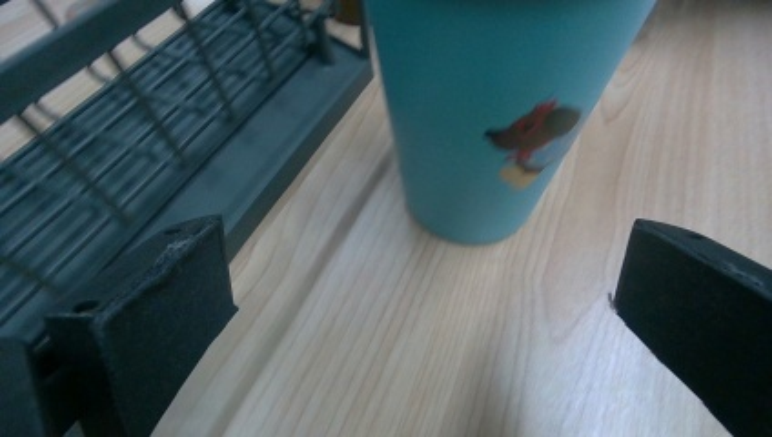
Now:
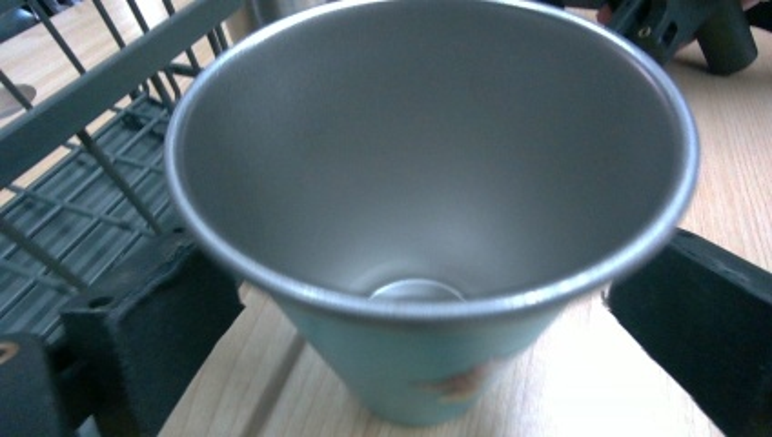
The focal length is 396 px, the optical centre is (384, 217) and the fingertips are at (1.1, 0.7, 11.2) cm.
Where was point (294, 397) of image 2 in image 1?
[367, 222]
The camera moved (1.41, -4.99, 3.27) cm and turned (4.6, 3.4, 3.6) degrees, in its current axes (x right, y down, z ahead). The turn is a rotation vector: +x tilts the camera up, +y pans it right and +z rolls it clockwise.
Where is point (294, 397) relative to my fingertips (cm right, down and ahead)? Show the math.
In image 1: (367, 222)
Lens distortion: small
With the camera's turn undone = (367, 222) rotated by (-4.6, -3.4, -3.6) degrees = (345, 256)
Parallax in y = 256 - 397 = -141 px
Pixels from centre = 256 - 217 = 39 px
Depth = (focal length * move down - pixels from centre * move ahead) / parallax = (396 * (-4.99) - 39 * 3.27) / (-141) = (-1976.04 - 127.53) / (-141) = -2103.57 / (-141) = 14.9 cm
Right of the camera = (x - centre x) * depth / focal length = (294 - 384) * 14.9 / 396 = -3.4 cm
Down from the camera = (y - centre y) * depth / focal length = (397 - 217) * 14.9 / 396 = 6.8 cm
Offset = (right, down, depth) - fingertips = (-3.4, 6.8, 14.9) - (1.1, 0.7, 11.2) = (-4.5, 6.1, 3.7) cm
Would closing now pinch that exact spot? no
